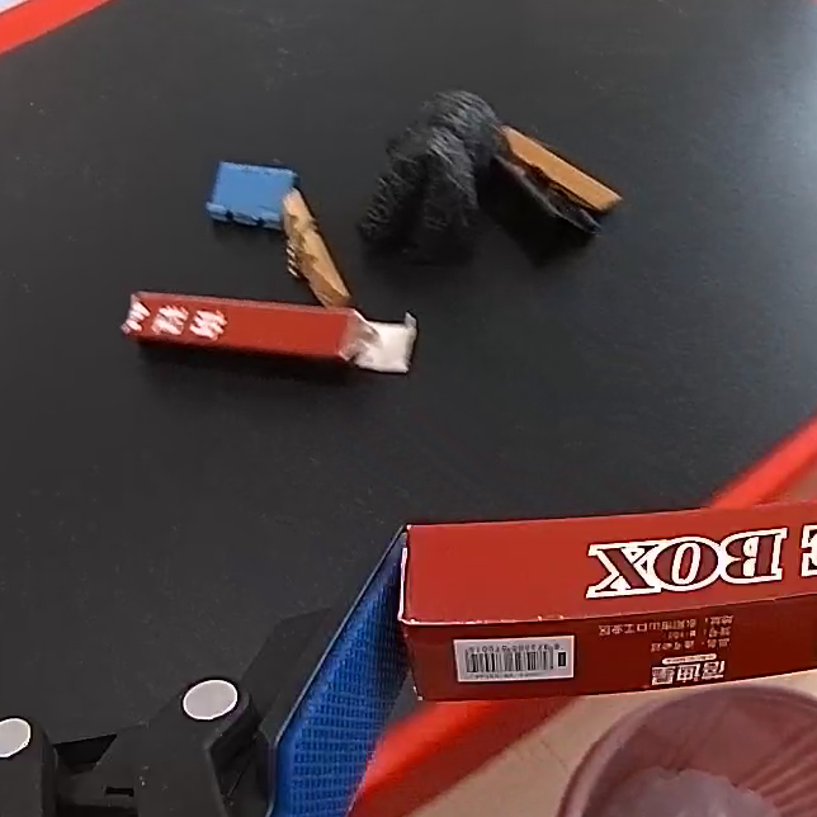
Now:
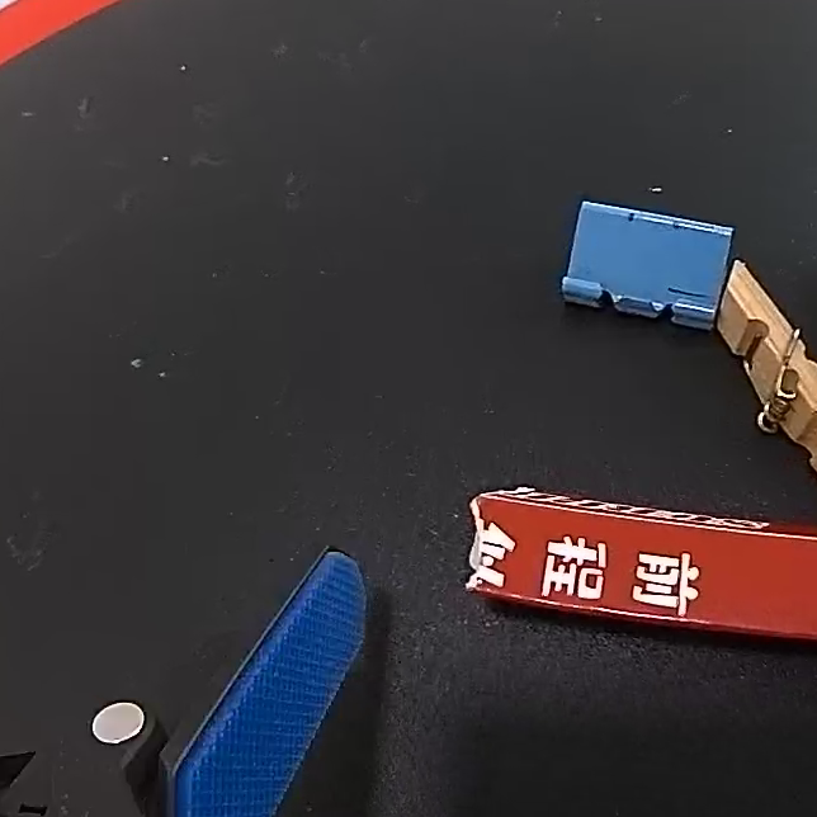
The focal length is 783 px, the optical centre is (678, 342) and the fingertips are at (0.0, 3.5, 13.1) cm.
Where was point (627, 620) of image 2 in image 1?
[194, 344]
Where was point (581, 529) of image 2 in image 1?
[176, 304]
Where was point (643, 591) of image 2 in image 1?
[199, 329]
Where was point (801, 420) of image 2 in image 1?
[304, 263]
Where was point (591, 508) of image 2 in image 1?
[185, 297]
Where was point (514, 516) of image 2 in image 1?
[149, 302]
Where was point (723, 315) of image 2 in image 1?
[283, 218]
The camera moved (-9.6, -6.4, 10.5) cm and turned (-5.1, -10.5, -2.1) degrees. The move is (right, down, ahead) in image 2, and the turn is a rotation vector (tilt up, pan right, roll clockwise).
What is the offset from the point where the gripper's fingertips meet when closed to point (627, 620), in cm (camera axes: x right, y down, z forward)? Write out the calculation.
In image 1: (194, 344)
Lens distortion: large, but it has little effect on this depth
Corrected for the turn = (194, 344) rotated by (5.1, 10.5, 2.1) degrees = (374, 263)
Disparity in y = 263 - 620 = -357 px
Pixels from centre = 263 - 342 = -79 px
Depth = (focal length · move down - pixels from centre · move ahead) / disparity = (783 · (-6.4) - (-79) · 10.5) / (-357) = (-5011.2 - (-829.5)) / (-357) = -4181.7 / (-357) = 11.7 cm
Right of the camera ≈ -0.8 cm
Down from the camera ≈ 4.4 cm
From the fingertips = (right, down, depth) - fingertips = (-0.8, 4.4, 11.7) - (0.0, 3.5, 13.1) = (-0.8, 0.9, -1.4) cm
Would closing now pinch that exact spot? yes
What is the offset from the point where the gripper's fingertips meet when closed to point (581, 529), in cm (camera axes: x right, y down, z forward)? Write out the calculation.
In image 1: (176, 304)
Lens distortion: large, but it has little effect on this depth
Corrected for the turn = (176, 304) rotated by (5.1, 10.5, 2.1) degrees = (358, 226)
Disparity in y = 226 - 529 = -303 px
Pixels from centre = 226 - 342 = -116 px
Depth = (focal length · move down - pixels from centre · move ahead) / disparity = (783 · (-6.4) - (-116) · 10.5) / (-303) = (-5011.2 - (-1218)) / (-303) = -3793.2 / (-303) = 12.5 cm
Right of the camera = (x - centre x) · depth / focal length = (581 - 678) · 12.5 / 783 = -1.5 cm
Down from the camera = (y - centre y) · depth / focal length = (529 - 342) · 12.5 / 783 = 3.0 cm
From the fingertips = (right, down, depth) - fingertips = (-1.5, 3.0, 12.5) - (0.0, 3.5, 13.1) = (-1.5, -0.5, -0.6) cm
Would closing now pinch that exact spot? yes
